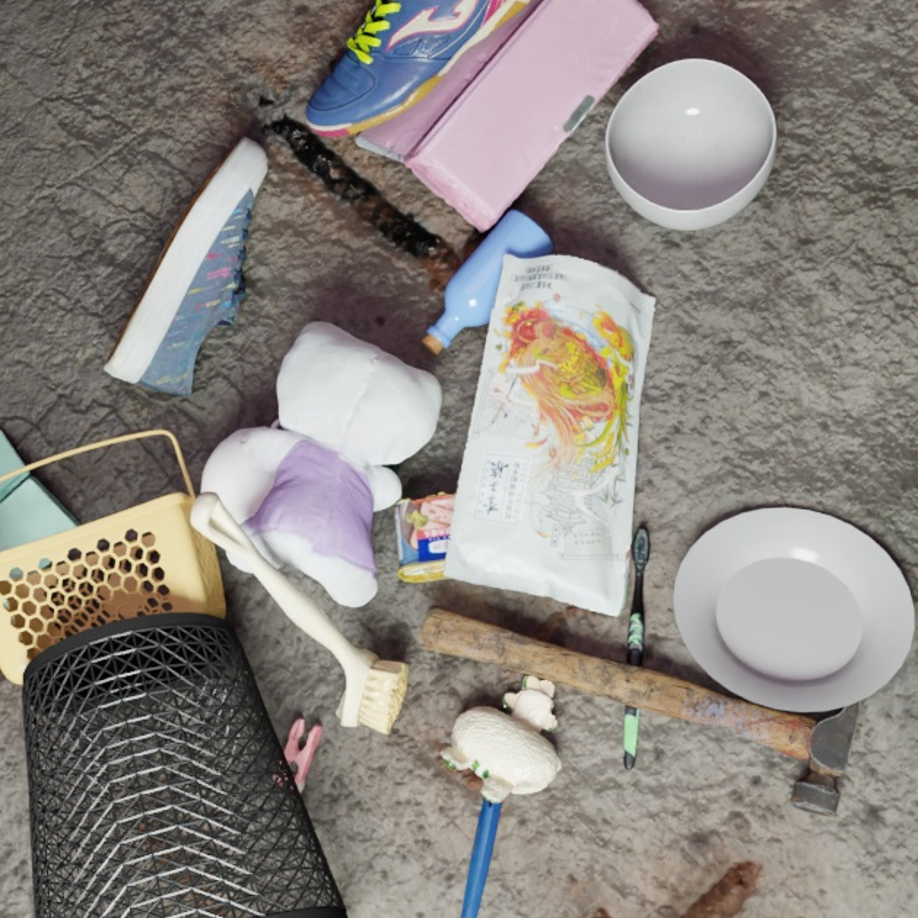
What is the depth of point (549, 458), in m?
1.008
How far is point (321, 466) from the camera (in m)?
0.965
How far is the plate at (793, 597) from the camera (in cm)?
99.0
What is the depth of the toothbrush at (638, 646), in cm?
102.7
